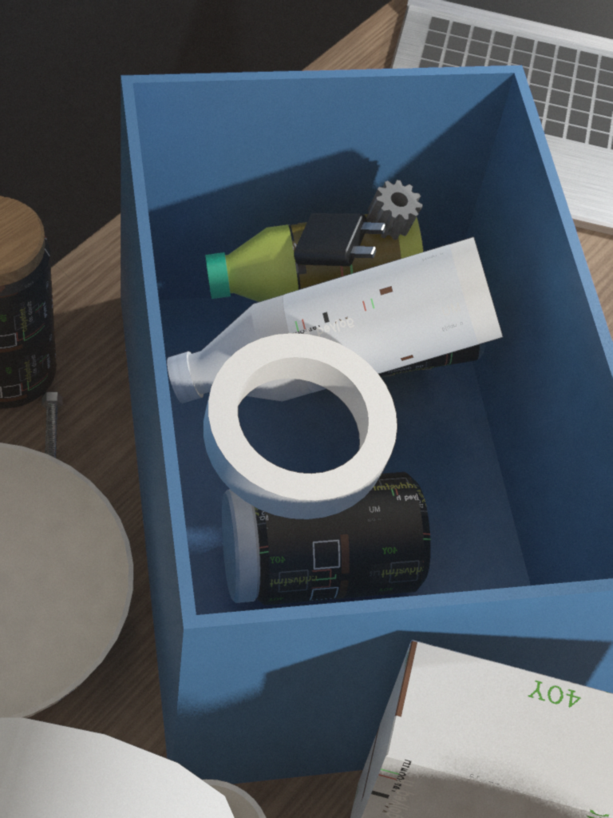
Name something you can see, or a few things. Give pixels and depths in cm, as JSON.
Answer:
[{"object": "gear", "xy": [394, 208], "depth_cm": 96.2}, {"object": "bottle", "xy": [361, 319], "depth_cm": 88.0}]

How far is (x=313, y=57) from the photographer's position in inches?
69.72

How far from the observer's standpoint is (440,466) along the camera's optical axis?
3.412 ft

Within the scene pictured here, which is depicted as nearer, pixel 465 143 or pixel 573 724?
pixel 573 724

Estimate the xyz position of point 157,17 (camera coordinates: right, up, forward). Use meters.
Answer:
(-0.145, 0.381, 1.439)

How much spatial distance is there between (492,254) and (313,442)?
18.1 centimetres

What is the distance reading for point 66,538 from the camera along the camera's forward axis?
958mm

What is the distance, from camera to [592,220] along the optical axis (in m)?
1.178

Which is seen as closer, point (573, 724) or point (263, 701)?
point (573, 724)

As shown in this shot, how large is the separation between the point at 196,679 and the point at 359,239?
1.097 feet

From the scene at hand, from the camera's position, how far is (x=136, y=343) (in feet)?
3.067

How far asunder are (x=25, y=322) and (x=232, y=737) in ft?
1.000

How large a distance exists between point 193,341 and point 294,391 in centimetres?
19.4

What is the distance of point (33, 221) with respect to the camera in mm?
937

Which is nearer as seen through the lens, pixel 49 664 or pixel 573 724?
pixel 573 724

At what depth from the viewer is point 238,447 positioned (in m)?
0.820

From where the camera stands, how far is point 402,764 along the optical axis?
2.324 ft

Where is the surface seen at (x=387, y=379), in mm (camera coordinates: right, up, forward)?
(59, 22, 1079)
